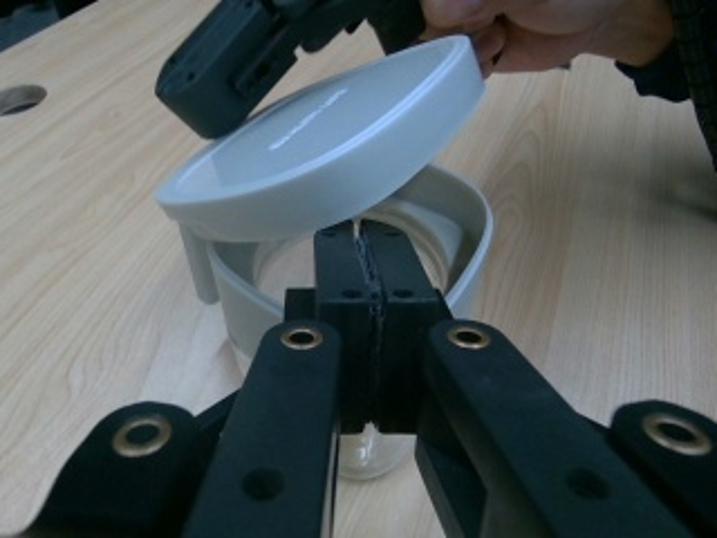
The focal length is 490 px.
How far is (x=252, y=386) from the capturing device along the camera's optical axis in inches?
2.55

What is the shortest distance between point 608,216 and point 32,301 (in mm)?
329

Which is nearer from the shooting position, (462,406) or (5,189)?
(462,406)

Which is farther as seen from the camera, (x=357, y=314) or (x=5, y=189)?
(x=5, y=189)

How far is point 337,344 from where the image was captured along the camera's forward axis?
0.075 meters

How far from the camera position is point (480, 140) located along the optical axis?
34.9 cm

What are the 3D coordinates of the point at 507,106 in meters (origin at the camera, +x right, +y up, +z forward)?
(0.113, 0.124, 0.379)

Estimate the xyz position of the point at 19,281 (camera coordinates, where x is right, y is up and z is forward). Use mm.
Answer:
(-188, -7, 253)

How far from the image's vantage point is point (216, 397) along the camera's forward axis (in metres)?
0.214

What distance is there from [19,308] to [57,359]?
0.045 metres

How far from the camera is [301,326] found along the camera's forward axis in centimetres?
8.0

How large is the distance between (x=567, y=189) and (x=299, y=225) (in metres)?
0.261

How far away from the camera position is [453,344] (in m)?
0.077

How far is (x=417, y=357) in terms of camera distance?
0.281 ft

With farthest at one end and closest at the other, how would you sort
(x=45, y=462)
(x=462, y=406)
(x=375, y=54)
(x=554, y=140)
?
(x=375, y=54)
(x=554, y=140)
(x=45, y=462)
(x=462, y=406)

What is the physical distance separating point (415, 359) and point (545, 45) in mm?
171

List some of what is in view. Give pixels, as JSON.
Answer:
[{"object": "grey collar", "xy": [458, 238]}, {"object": "lid", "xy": [330, 140]}]

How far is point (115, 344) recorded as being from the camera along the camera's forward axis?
229 millimetres
